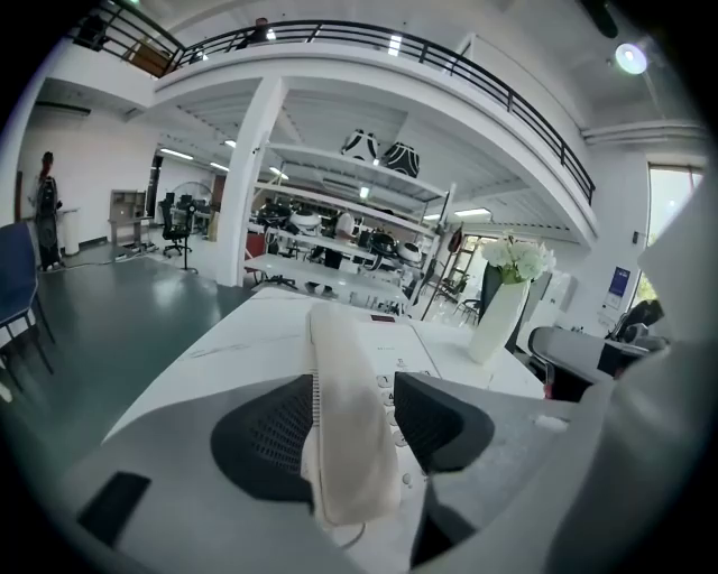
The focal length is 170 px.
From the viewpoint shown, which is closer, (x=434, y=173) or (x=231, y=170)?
(x=231, y=170)

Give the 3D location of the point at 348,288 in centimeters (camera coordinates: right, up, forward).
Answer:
(-9.6, -1.1, 186.8)

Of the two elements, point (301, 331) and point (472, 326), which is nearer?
point (301, 331)

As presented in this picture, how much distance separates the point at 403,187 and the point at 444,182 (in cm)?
205.3

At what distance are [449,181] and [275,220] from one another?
10.700 feet

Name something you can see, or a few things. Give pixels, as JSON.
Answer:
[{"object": "handset", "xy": [342, 416]}]

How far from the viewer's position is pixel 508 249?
0.242 metres

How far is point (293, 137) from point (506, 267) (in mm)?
3907

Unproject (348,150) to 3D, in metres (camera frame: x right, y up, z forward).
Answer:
(-0.083, 1.324, 1.366)

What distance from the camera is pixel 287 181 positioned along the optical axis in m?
5.471

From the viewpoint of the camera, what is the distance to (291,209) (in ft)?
5.422

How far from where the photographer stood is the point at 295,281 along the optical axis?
2.934 meters

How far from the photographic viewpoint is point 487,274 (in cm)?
56.4

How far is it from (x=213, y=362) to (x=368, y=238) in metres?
1.821

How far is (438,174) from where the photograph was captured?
8.874 feet

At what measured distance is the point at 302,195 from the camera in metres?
1.409

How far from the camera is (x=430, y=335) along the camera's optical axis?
365 mm

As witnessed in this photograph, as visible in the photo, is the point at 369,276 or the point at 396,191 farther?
the point at 369,276
